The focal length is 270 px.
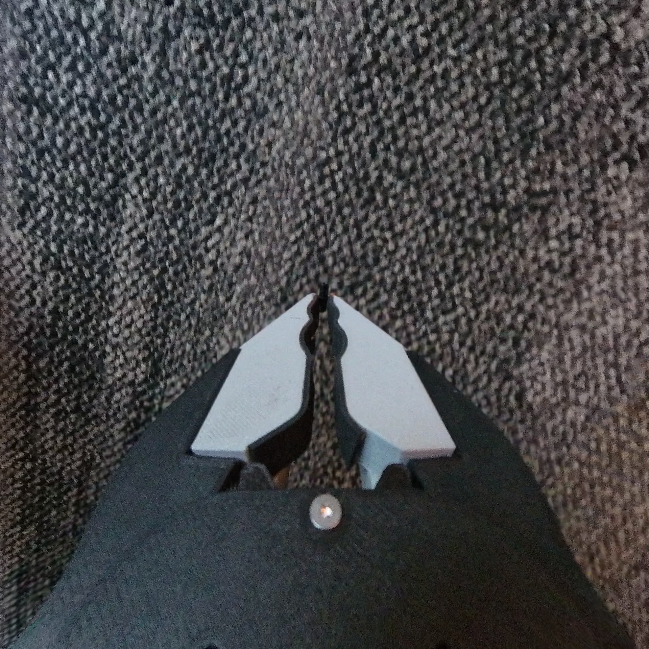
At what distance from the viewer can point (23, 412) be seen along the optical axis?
0.21 m

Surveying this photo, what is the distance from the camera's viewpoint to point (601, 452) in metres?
0.18

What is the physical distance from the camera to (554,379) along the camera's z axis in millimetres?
175

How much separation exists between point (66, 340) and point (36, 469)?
0.12 metres

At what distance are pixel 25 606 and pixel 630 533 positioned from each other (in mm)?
540

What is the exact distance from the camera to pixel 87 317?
18.5cm

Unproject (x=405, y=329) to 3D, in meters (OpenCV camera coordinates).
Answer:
(0.051, 0.003, 0.173)

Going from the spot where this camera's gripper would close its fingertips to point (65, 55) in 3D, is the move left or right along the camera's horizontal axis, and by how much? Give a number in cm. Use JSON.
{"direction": "left", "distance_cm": 13.8}

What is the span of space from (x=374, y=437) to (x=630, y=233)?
193mm

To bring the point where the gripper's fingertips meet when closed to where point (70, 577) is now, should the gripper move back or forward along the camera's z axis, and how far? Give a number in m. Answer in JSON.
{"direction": "back", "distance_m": 0.108}

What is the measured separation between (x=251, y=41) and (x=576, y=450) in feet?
1.03

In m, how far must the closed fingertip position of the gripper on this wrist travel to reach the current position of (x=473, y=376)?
0.11

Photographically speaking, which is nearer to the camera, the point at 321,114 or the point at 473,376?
the point at 321,114

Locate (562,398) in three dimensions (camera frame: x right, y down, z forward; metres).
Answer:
(0.155, 0.048, 0.177)

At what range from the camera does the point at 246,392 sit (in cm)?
7.9

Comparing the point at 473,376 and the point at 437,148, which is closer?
the point at 437,148

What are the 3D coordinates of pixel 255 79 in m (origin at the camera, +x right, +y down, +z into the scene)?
(-0.037, -0.129, 0.143)

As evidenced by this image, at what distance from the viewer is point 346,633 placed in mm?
37

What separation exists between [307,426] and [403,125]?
15.7 centimetres

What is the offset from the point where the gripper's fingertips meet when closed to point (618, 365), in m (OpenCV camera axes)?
(0.183, 0.040, 0.017)

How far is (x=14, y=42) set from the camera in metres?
0.15

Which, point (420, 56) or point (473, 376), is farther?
point (473, 376)

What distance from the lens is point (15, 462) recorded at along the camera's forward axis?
0.730 ft

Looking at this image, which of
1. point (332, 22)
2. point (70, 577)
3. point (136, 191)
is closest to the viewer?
point (70, 577)

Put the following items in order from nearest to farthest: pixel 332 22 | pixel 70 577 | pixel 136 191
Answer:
pixel 70 577 < pixel 332 22 < pixel 136 191

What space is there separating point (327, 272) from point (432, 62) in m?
0.12

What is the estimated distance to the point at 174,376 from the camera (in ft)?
0.63
